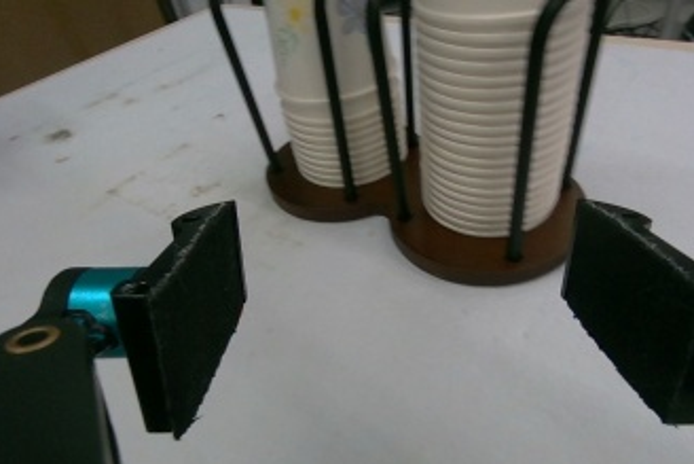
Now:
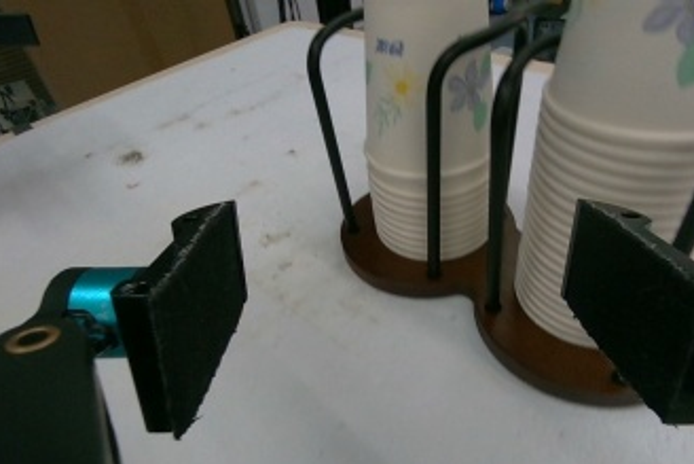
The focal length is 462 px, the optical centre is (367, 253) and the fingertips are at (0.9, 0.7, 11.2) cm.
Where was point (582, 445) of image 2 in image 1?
[483, 317]
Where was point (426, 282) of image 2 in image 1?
[345, 207]
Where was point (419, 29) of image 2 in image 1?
out of view
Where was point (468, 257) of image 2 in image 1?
[382, 180]
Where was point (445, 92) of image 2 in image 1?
[333, 14]
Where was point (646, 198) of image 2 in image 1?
[501, 76]
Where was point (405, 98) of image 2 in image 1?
[299, 25]
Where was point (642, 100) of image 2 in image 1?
out of view
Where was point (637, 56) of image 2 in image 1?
out of view
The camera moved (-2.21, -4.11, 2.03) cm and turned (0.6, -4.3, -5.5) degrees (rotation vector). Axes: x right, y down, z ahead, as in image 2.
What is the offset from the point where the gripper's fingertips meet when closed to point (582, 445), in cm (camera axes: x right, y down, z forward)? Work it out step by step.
Same point in image 1: (483, 317)
Lens distortion: small
Without the rotation = (483, 317) rotated by (-0.6, 4.3, 5.5) degrees = (514, 336)
Shift in y = 336 − 445 = -109 px
Pixels from centre = 336 − 253 = 83 px
Depth = (focal length × move down − pixels from centre × move ahead) ÷ shift = (462 × (-4.11) − 83 × 2.03) ÷ (-109) = (-1898.82 − 168.49) ÷ (-109) = -2067.31 ÷ (-109) = 19.0 cm
Right of the camera = (x − centre x) × depth ÷ focal length = (582 − 367) × 19.0 ÷ 462 = 8.8 cm
Down from the camera = (y − centre y) × depth ÷ focal length = (445 − 253) × 19.0 ÷ 462 = 7.9 cm
From the fingertips = (right, down, depth) − fingertips = (8.8, 7.9, 19.0) − (0.9, 0.7, 11.2) = (7.9, 7.2, 7.8) cm
Would closing now pinch that exact spot? no
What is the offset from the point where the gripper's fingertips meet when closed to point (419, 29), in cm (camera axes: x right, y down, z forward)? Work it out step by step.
Same point in image 1: out of view, so can't triangulate
Depth by eye ≈ 18.6 cm
Right of the camera = (x − centre x) × depth ÷ focal length = (419 − 367) × 18.6 ÷ 462 = 2.1 cm
Down from the camera = (y − centre y) × depth ÷ focal length = (29 − 253) × 18.6 ÷ 462 = -9.0 cm
From the fingertips = (right, down, depth) − fingertips = (2.1, -9.0, 18.6) − (0.9, 0.7, 11.2) = (1.2, -9.7, 7.4) cm
Would closing now pinch that exact spot? no
